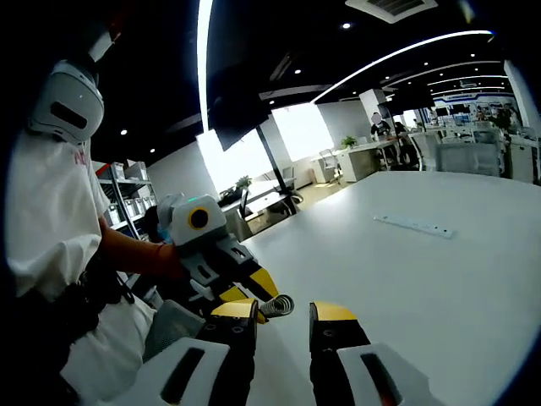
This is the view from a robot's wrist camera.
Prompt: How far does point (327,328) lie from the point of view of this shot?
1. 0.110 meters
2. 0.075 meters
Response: 2

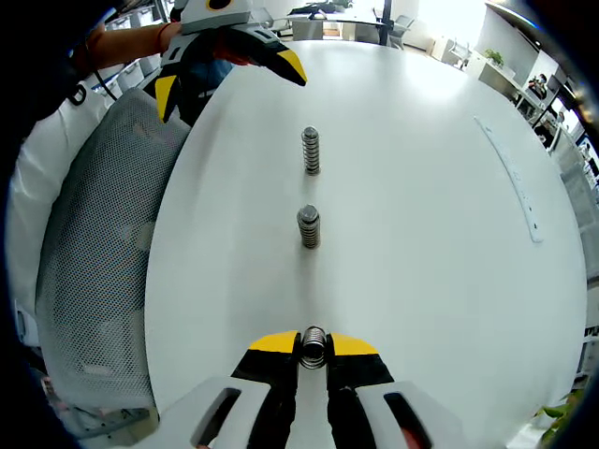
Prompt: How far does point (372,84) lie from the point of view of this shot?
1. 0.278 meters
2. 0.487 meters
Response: 1

